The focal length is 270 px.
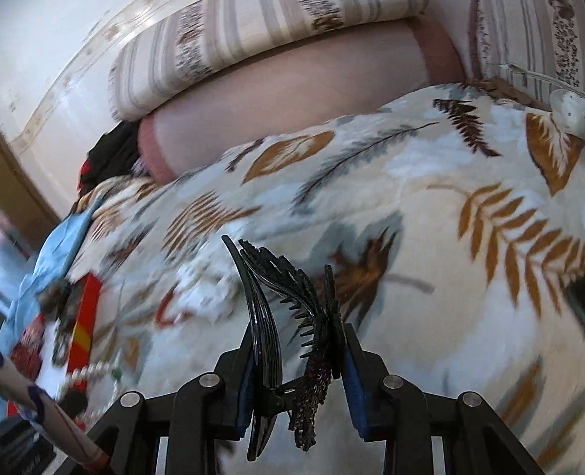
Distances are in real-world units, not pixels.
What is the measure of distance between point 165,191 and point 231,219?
309 mm

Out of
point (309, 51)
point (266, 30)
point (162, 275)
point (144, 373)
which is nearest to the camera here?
point (144, 373)

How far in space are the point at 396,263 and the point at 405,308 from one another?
0.041 m

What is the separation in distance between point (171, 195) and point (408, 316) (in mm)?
474

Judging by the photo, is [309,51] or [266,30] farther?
[309,51]

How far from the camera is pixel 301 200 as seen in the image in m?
0.305

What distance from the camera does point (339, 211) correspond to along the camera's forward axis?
26.7 cm

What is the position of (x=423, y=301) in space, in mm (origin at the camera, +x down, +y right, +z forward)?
(42, 89, 163)

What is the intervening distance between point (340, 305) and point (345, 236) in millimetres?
72

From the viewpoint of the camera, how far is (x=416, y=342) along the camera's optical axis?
145 mm

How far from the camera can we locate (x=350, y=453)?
10.9 centimetres

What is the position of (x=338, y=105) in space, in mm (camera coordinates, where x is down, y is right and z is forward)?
(-271, 91, 494)

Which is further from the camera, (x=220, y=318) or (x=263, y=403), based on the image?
(x=220, y=318)

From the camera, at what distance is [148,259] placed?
1.115ft

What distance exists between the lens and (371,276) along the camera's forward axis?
198mm

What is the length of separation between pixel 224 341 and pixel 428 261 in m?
0.173

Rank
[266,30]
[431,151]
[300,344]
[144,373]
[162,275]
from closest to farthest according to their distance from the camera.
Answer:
[300,344] < [144,373] < [431,151] < [162,275] < [266,30]

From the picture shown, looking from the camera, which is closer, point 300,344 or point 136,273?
point 300,344

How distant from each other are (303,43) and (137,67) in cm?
39.3

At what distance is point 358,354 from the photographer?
8.8cm

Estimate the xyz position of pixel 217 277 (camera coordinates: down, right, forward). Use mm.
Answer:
(34, -66, 230)

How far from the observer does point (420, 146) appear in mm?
293

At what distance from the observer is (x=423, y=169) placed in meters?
0.254
